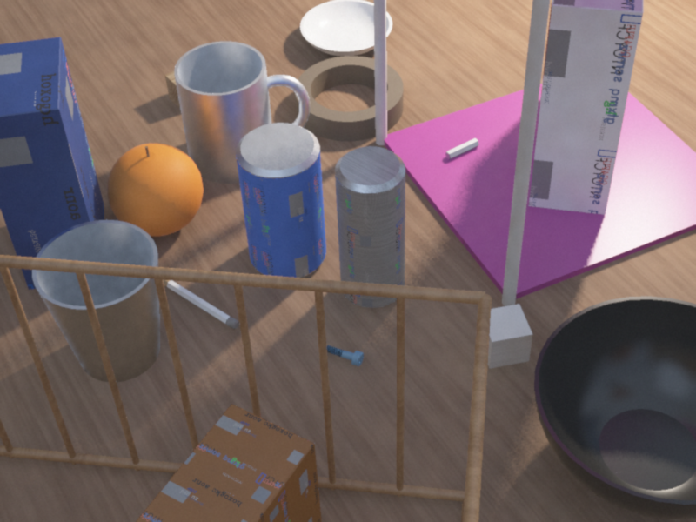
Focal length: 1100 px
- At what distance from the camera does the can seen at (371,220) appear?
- 0.826 m.
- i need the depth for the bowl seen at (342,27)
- 1.181 m.
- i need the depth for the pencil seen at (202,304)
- 0.901 m.
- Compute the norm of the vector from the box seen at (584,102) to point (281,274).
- 0.284 m.
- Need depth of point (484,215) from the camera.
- 0.965 m.
